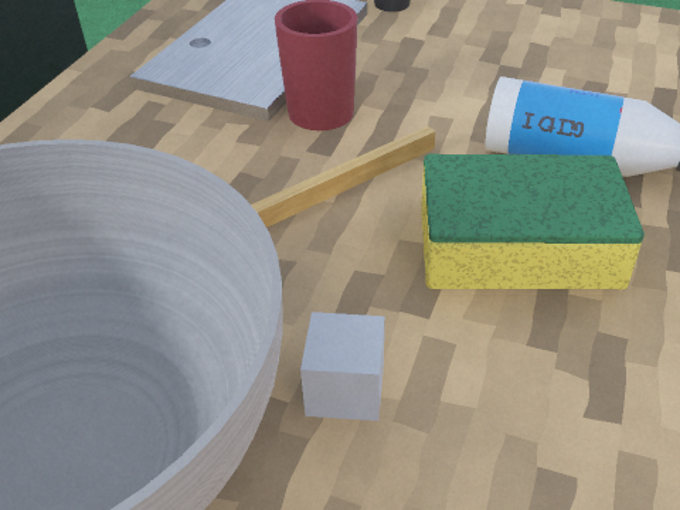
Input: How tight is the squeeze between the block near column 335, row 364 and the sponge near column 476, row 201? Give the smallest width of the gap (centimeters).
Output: 5.7 centimeters
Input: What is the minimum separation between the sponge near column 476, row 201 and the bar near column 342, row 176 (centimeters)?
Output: 4.3 centimeters
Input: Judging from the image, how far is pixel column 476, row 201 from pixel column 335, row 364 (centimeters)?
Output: 12.9 centimeters
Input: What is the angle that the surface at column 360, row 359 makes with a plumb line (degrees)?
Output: 90°
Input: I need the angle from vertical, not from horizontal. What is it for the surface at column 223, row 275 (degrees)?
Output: 25°
